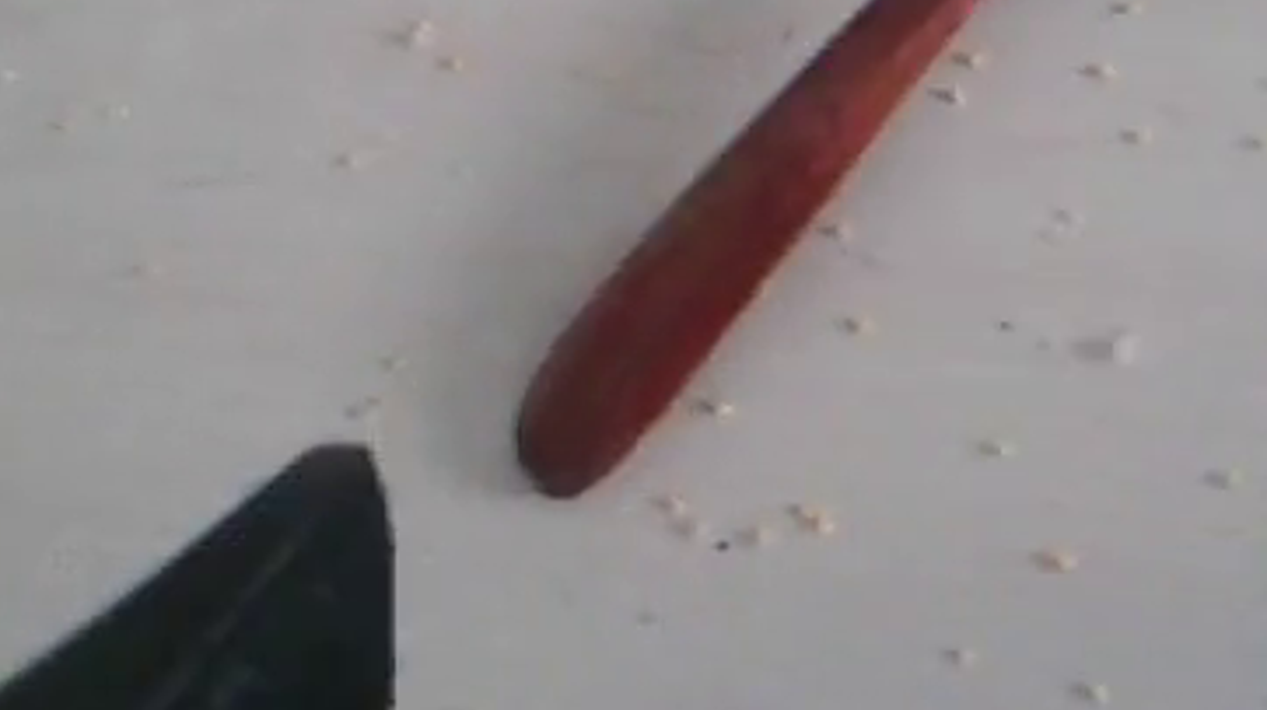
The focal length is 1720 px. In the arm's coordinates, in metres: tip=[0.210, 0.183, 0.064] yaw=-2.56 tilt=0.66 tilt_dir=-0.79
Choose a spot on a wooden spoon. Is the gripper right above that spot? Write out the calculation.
Wooden spoon: at (936, 12)
Going straight down, the gripper lands at: (935, 588)
Gap right in the image: about 0.000 m
Gap up in the image: about 0.066 m
Image right, in the arm's axes = (cos(yaw), sin(yaw)) = (cos(-2.56), sin(-2.56)) = (-0.836, -0.549)
Image up, in the arm's axes = (-sin(yaw), cos(yaw)) = (0.549, -0.836)
Move = gap right * image right + gap up * image up = 0.000 * (-0.836, -0.549) + 0.066 * (0.549, -0.836) = (0.036, -0.055) m
New position = tip + move = (0.210, 0.183) + (0.036, -0.055) = (0.246, 0.128) m
Length of the move = sqrt(0.036^2 + (-0.055)^2) = 0.066 m
Lined up (within 0.02 m)? 0.066 >= 0.02, so no
